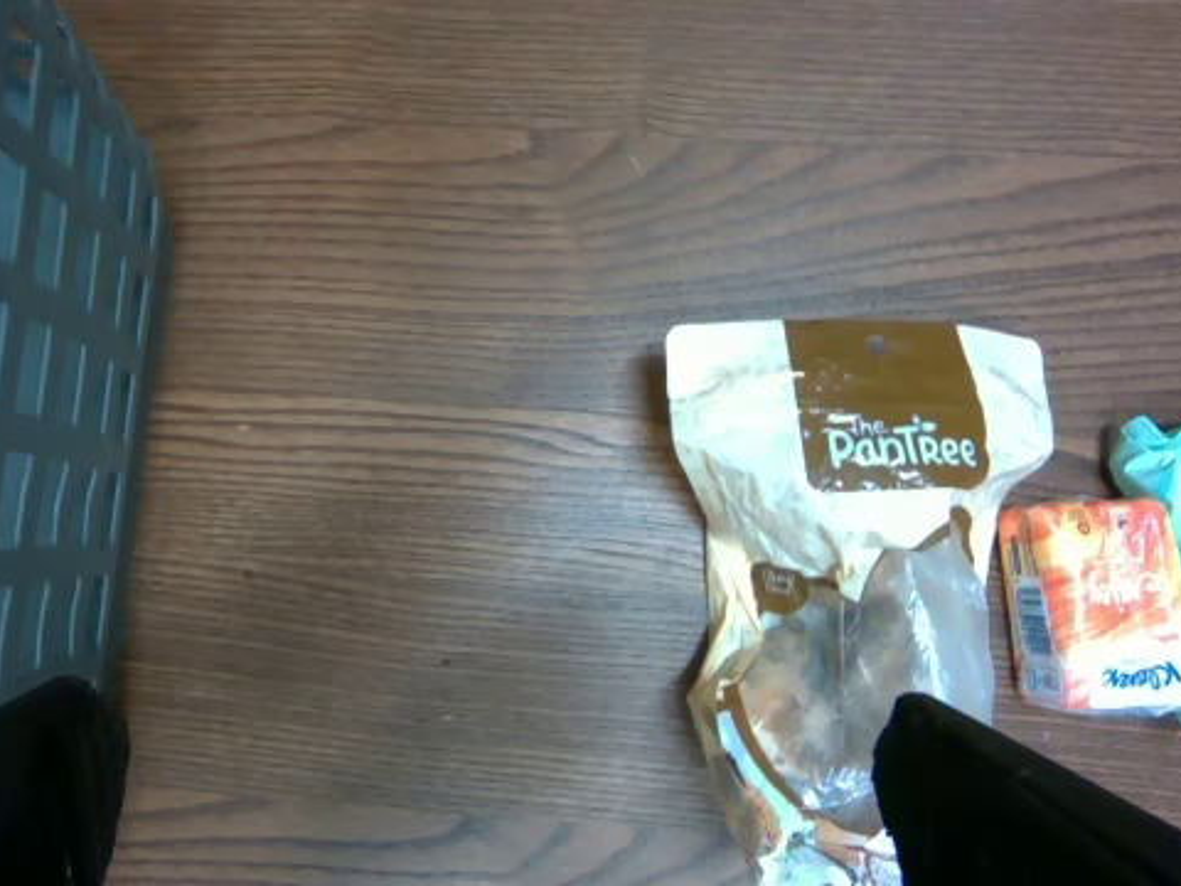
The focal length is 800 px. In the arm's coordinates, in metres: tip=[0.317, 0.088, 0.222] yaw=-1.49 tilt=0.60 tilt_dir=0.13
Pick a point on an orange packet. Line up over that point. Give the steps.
Orange packet: pixel (1093, 567)
Spot straight below the gripper: (506, 610)
Offset right in the picture: about 0.217 m
Offset up in the picture: about 0.020 m
Picture right, in the arm's axes = (cos(yaw), sin(yaw)) = (cos(-1.49), sin(-1.49)) = (0.081, -0.997)
Picture up, in the arm's axes = (-sin(yaw), cos(yaw)) = (0.997, 0.081)
Move = offset right * picture right + offset up * picture up = 0.217 * (0.081, -0.997) + 0.020 * (0.997, 0.081) = (0.038, -0.215) m
Target = tip + move = (0.317, 0.088) + (0.038, -0.215) = (0.355, -0.127) m
Distance to move = sqrt(0.038^2 + (-0.215)^2) = 0.218 m
Lined up already (within 0.02 m)? 0.218 >= 0.02, so no
